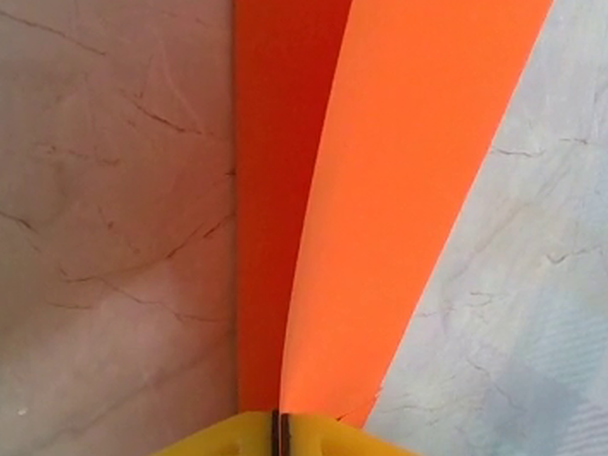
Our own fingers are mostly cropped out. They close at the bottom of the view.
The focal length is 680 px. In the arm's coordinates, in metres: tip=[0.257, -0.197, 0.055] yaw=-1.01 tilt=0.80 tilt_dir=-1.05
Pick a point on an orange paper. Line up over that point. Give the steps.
Orange paper: at (389, 127)
Going straight down, the gripper lands at: (119, 328)
Offset right in the picture: about 0.067 m
Offset up in the picture: about 0.019 m
Picture right, in the arm's axes = (cos(yaw), sin(yaw)) = (cos(-1.01), sin(-1.01)) = (0.532, -0.847)
Picture up, in the arm's axes = (-sin(yaw), cos(yaw)) = (0.847, 0.532)
Move = offset right * picture right + offset up * picture up = 0.067 * (0.532, -0.847) + 0.019 * (0.847, 0.532) = (0.052, -0.047) m
Goal = tip + move = (0.257, -0.197) + (0.052, -0.047) = (0.309, -0.244) m
Distance to move = sqrt(0.052^2 + (-0.047)^2) = 0.070 m
Lined up to begin with (within 0.02 m)? 0.070 >= 0.02, so no
